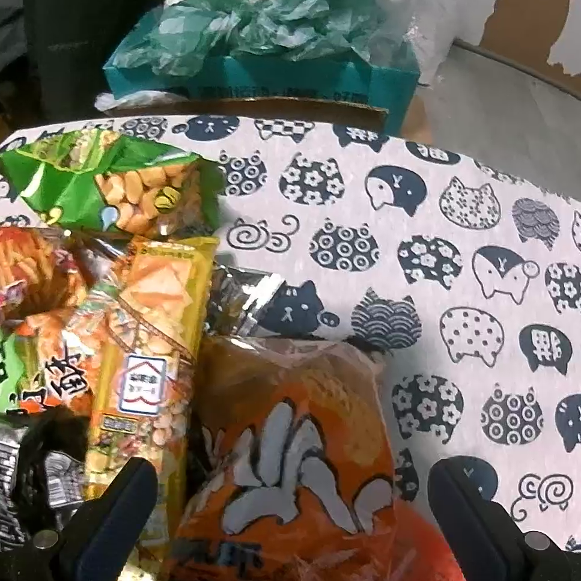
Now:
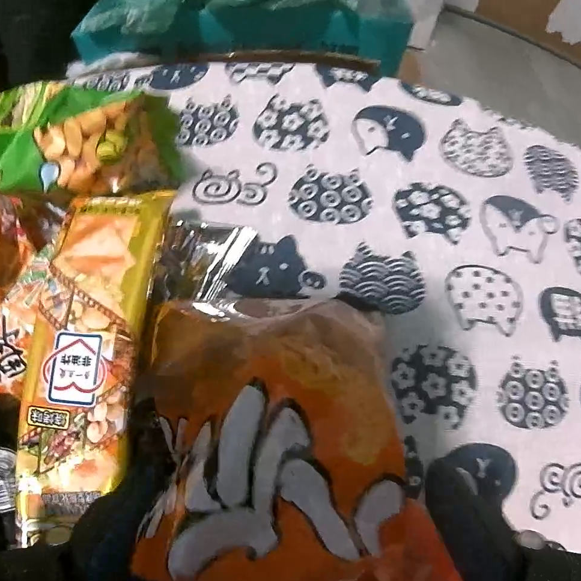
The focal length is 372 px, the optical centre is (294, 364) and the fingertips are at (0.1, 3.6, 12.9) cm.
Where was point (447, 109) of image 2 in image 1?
[446, 167]
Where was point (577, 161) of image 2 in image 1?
[560, 210]
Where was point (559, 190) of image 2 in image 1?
[541, 238]
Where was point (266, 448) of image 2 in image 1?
[293, 447]
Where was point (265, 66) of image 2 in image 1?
[289, 124]
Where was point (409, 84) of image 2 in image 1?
[414, 140]
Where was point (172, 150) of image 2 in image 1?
[213, 202]
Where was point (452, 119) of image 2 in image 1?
[450, 177]
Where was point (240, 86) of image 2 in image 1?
[268, 143]
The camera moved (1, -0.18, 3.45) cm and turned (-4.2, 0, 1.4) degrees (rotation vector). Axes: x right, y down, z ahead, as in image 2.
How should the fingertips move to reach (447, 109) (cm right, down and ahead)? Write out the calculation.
Same point in image 1: (446, 167)
Lens distortion: too large to triangulate
Depth by eye ≈ 16.3 cm
Right of the camera ≈ 8.8 cm
Down from the camera ≈ -14.7 cm
From the fingertips = (right, down, depth) - fingertips = (8.8, -14.7, 16.3) - (0.1, 3.6, 12.9) = (8.7, -18.3, 3.4) cm
Would the fingertips close on that exact spot? no
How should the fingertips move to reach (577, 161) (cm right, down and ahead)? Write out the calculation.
Same point in image 1: (560, 210)
Lens distortion: too large to triangulate
Depth by eye ≈ 15.5 cm
Right of the camera ≈ 17.8 cm
Down from the camera ≈ -12.8 cm
From the fingertips = (right, down, depth) - fingertips = (17.8, -12.8, 15.5) - (0.1, 3.6, 12.9) = (17.7, -16.4, 2.6) cm
Would the fingertips close on that exact spot? no
